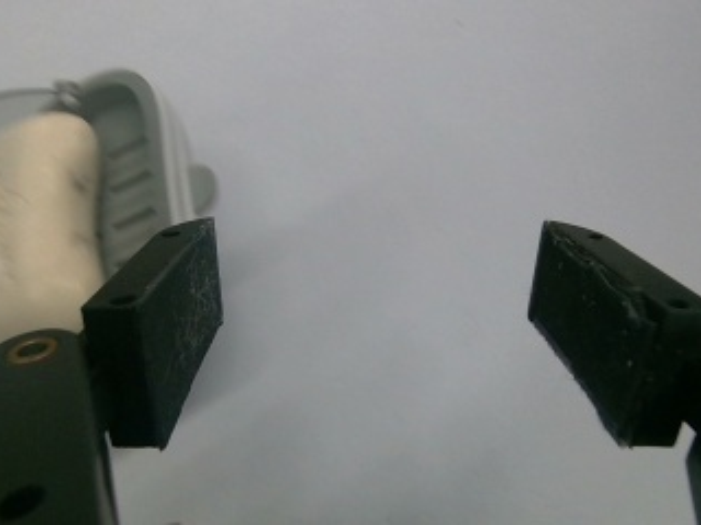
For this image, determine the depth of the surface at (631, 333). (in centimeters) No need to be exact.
8 centimeters
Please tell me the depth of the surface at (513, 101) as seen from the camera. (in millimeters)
279 millimeters
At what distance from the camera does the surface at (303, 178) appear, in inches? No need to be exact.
9 inches
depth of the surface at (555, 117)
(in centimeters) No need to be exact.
28 centimeters
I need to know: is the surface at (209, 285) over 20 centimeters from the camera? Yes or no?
No
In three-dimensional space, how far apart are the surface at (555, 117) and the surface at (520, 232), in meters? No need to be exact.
0.08 meters
